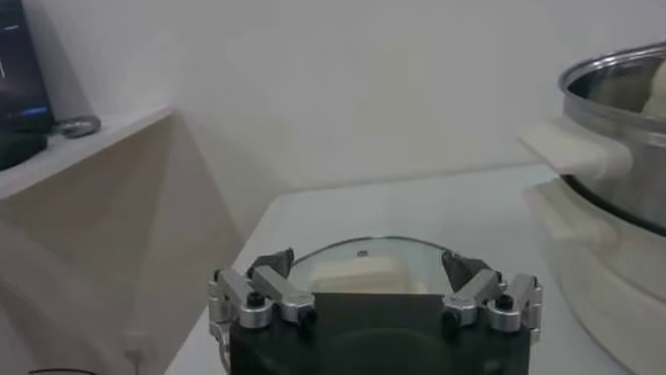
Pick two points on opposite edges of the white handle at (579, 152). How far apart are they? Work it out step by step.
Physical size ~ 7.3 cm
Edge pixels: (529, 130), (624, 173)
Apparent size = sqrt((624 - 529)**2 + (173 - 130)**2) = 104 px
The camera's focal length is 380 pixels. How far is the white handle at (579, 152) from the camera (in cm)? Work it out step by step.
Depth = focal length * physical size / apparent size = 380 * 7.3 / 104 = 26.7 cm
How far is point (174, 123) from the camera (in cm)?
72.5
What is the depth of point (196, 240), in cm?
81.5
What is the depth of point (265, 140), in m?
0.712
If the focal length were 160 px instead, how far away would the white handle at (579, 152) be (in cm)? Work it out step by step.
Depth = focal length * physical size / apparent size = 160 * 7.3 / 104 = 11.2 cm
